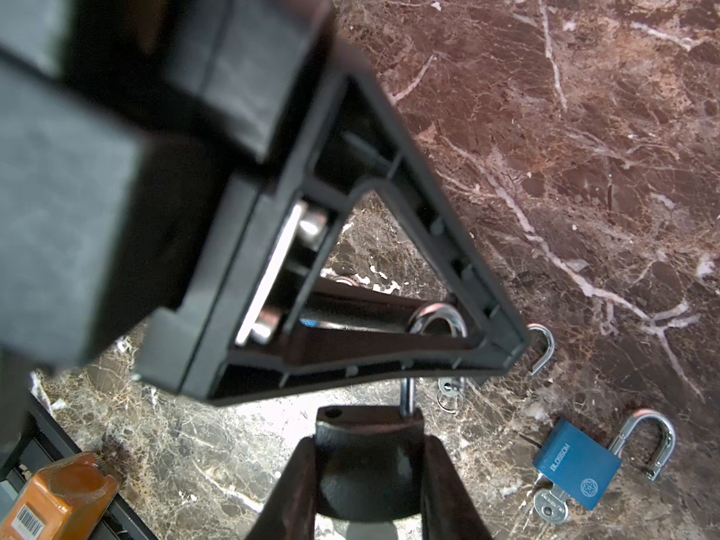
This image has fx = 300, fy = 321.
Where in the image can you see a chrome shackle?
[431, 309]
